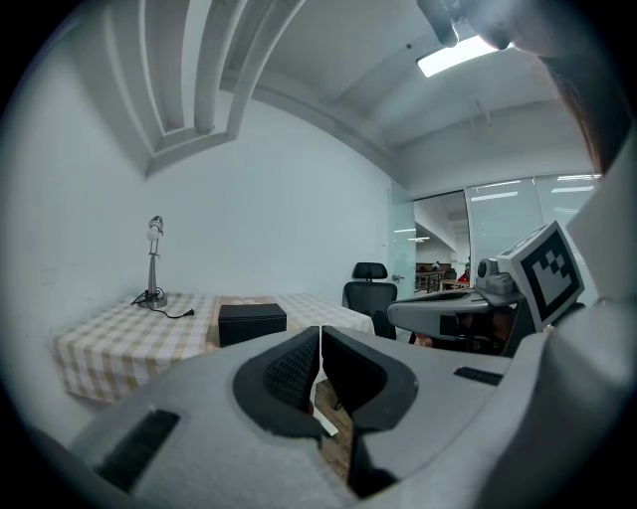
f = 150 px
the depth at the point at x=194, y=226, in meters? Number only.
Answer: 0.753
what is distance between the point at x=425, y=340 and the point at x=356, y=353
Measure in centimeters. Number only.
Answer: 13.1
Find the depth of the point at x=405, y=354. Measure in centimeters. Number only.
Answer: 6.1
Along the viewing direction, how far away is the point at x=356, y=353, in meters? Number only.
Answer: 0.069
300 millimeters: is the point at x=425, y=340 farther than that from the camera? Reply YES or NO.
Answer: NO
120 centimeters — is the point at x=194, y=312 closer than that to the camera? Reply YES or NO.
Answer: YES
